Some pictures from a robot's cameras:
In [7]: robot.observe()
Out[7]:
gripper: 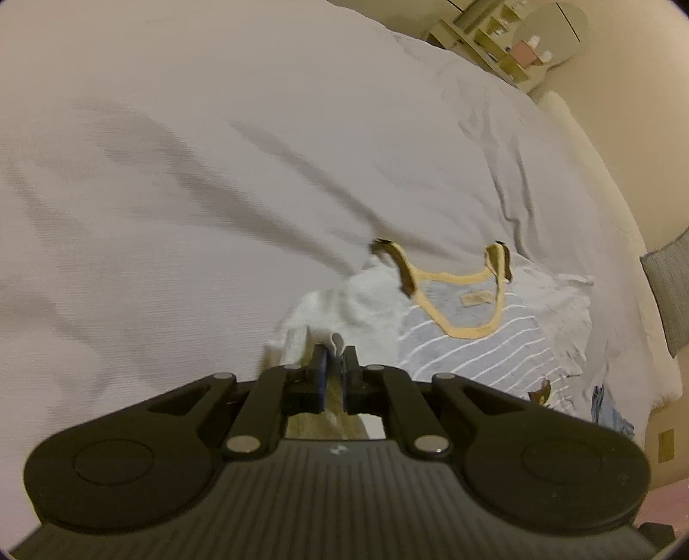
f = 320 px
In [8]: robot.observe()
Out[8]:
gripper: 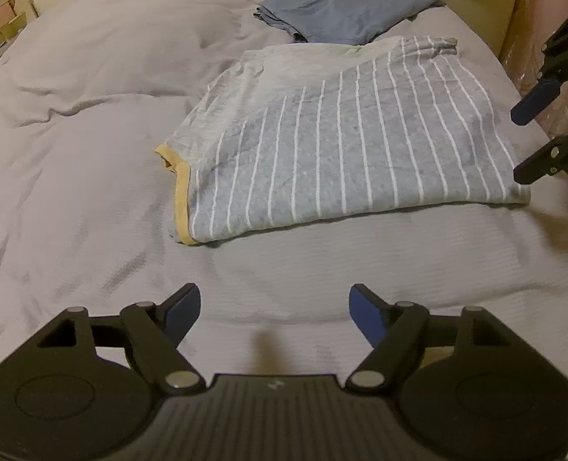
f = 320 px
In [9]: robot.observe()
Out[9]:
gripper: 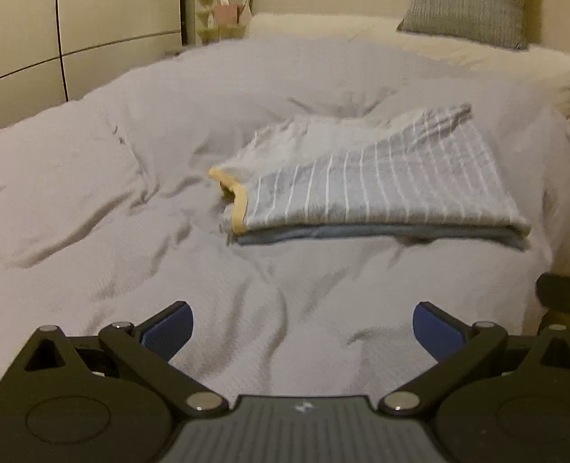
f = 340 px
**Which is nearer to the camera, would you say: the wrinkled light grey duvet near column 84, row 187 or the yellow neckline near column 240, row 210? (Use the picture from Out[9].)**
the yellow neckline

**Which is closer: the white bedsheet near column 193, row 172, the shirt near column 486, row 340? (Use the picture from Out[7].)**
the white bedsheet

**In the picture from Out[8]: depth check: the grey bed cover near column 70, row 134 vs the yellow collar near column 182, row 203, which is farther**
the grey bed cover

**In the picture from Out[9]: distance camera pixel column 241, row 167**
roughly 385 millimetres

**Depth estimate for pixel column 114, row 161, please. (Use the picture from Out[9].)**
roughly 514 millimetres

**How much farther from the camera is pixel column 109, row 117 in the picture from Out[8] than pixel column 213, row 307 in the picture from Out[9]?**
120 millimetres

